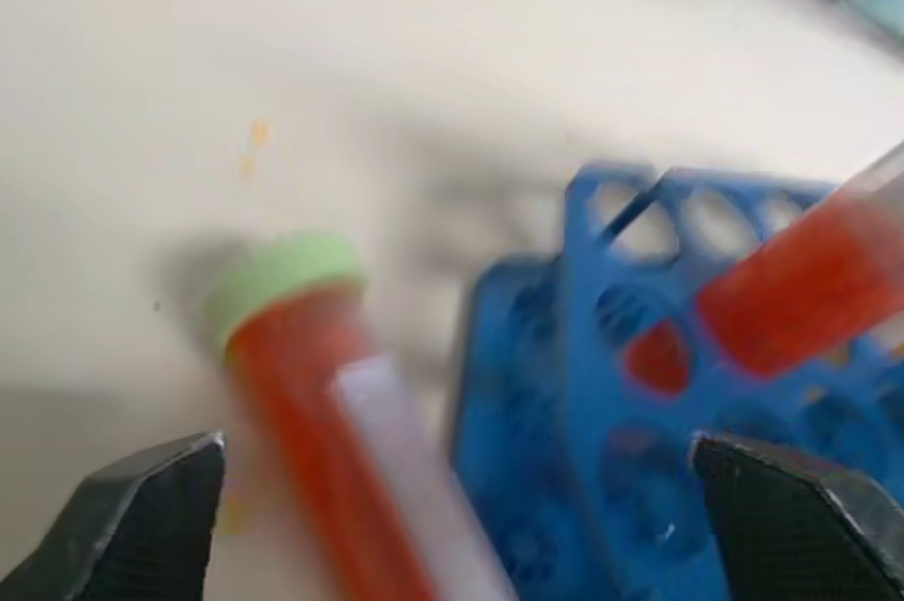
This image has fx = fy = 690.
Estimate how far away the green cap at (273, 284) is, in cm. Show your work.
Real size ≈ 3.7 cm
Opposite edges: (204, 317), (351, 248)
Size in the image = √((351 − 204)² + (317 − 248)²) = 162 px
Distance = focal length × real size / size in the image = 690 × 3.7 / 162 = 15.8 cm
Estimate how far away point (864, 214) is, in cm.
13.7
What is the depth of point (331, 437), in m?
0.13
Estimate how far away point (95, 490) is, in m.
0.07
